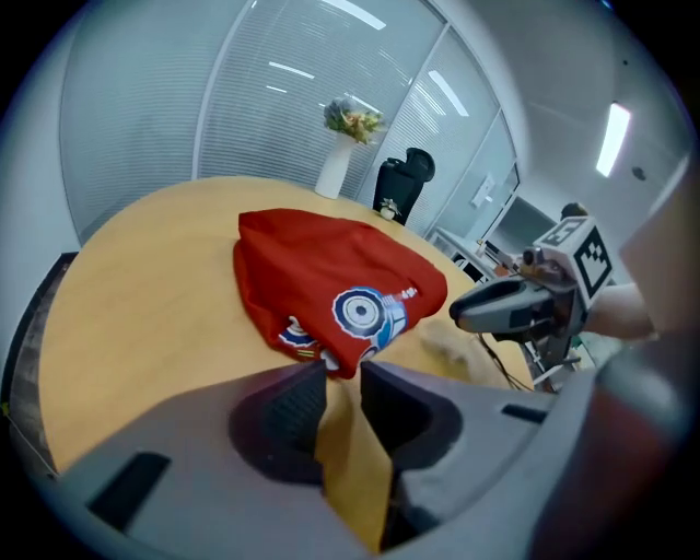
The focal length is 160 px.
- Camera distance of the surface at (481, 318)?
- 13.7 cm
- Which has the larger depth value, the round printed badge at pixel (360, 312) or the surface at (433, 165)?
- The surface at (433, 165)
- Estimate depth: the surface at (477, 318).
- 14.0 cm
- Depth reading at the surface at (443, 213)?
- 173.4 cm
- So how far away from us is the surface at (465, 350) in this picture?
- 20.8 cm
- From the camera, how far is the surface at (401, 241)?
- 52.0 cm
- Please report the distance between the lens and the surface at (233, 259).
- 17.0 cm
